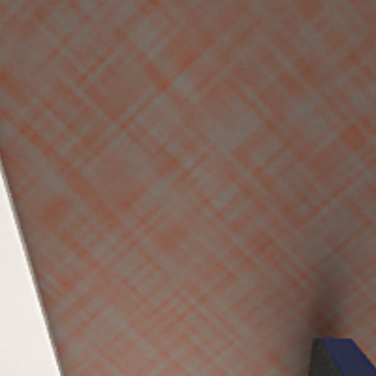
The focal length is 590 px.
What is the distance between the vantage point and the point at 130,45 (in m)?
0.094

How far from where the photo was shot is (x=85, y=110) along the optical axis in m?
0.096

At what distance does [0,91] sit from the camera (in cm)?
9.3

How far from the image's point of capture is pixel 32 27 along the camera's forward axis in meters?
0.091

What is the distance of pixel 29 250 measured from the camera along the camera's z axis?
102 mm

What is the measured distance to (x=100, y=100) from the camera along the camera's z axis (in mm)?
96

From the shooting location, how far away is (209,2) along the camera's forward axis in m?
0.094
